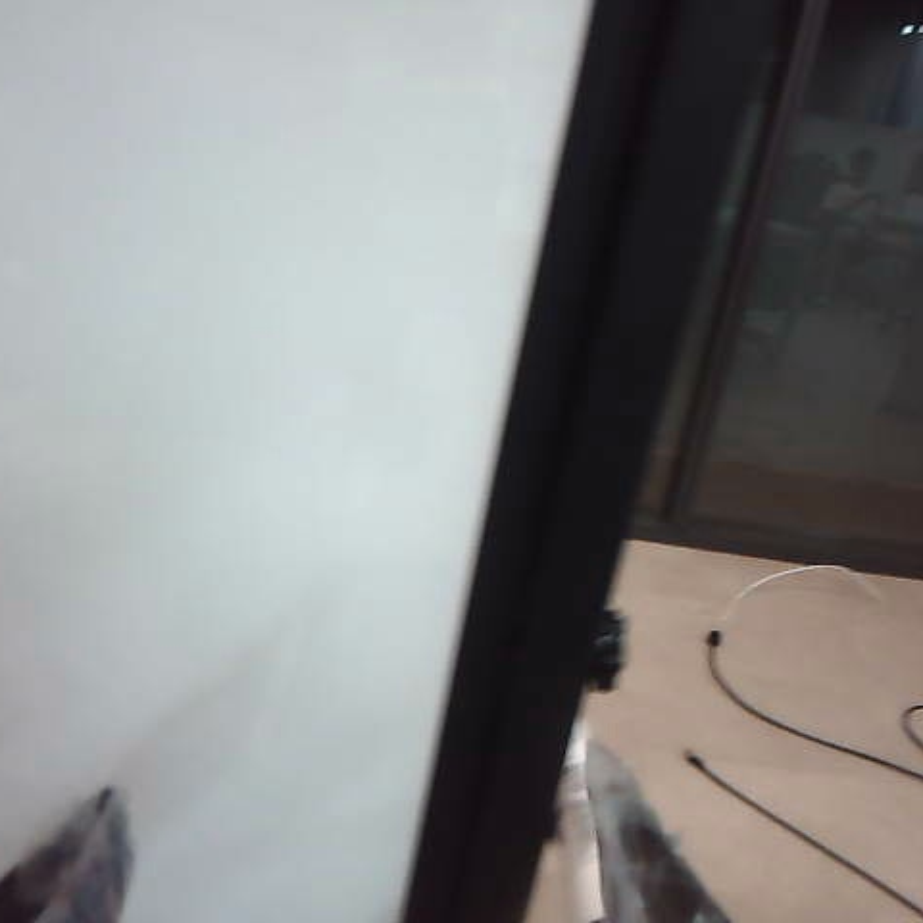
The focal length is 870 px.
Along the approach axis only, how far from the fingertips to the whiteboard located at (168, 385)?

0.139 meters ahead.

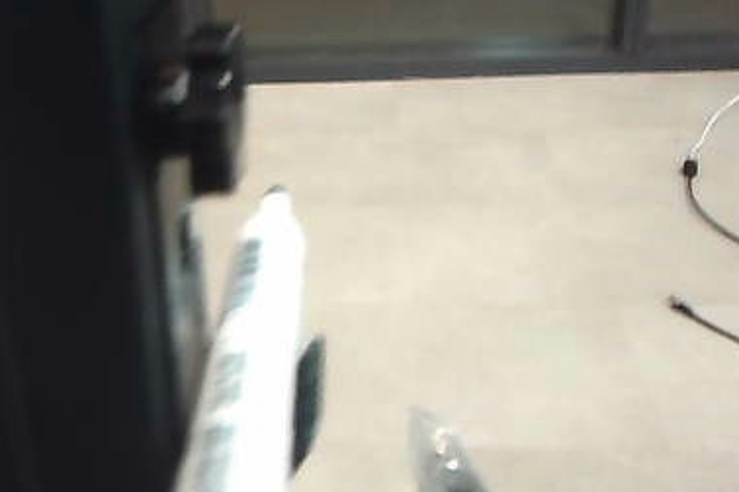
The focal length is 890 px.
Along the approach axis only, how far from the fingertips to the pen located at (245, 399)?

0.032 meters ahead.

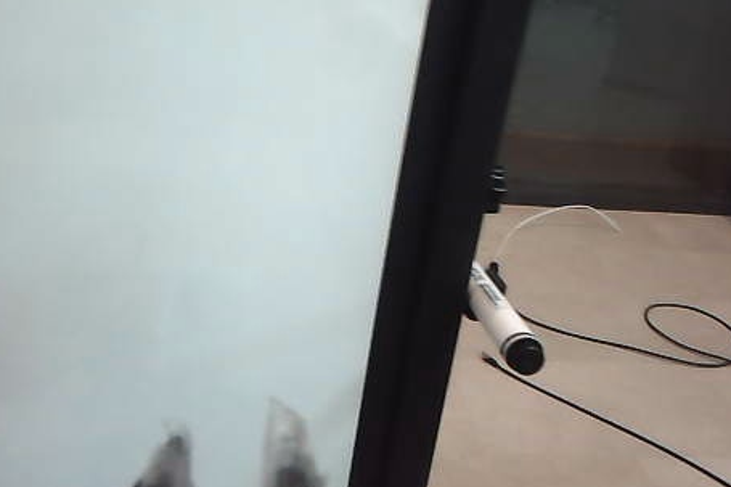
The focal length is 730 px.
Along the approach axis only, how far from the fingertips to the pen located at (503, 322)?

0.156 meters ahead.

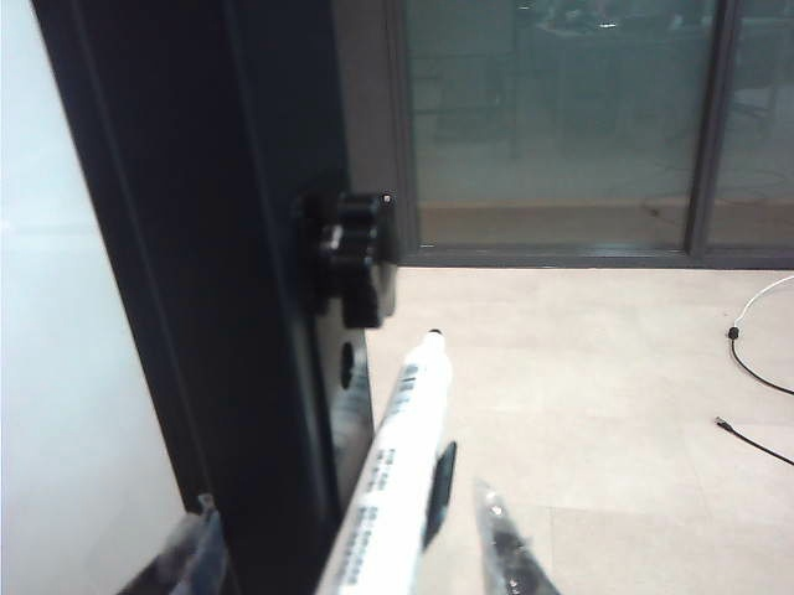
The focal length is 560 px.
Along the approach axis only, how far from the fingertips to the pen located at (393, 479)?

0.017 meters ahead.

